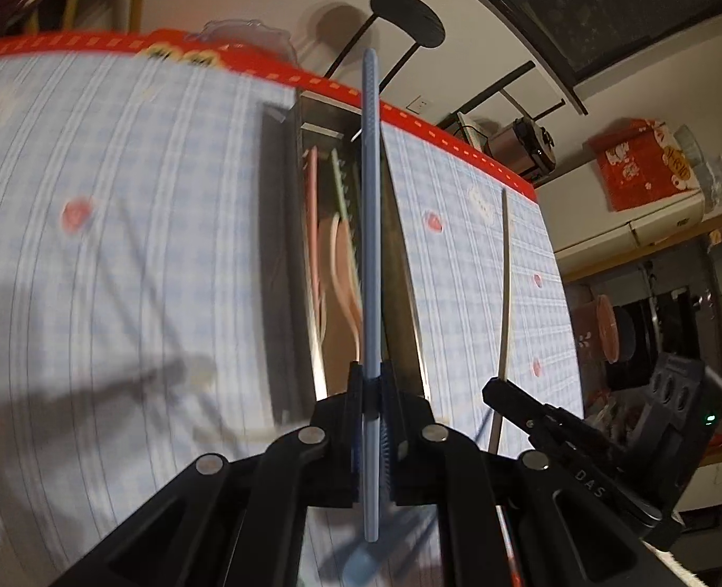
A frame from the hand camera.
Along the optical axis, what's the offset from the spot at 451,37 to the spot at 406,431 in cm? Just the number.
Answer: -79.9
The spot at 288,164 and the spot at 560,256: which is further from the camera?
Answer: spot at 560,256
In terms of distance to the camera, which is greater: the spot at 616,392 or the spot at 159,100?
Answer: spot at 616,392
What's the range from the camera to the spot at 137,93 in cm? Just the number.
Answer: 19.6
